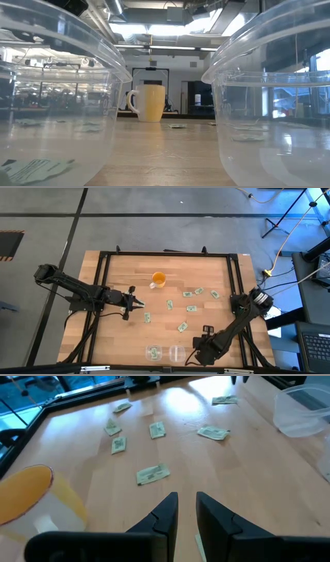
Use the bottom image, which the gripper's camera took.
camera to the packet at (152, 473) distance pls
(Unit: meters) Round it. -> 0.31 m
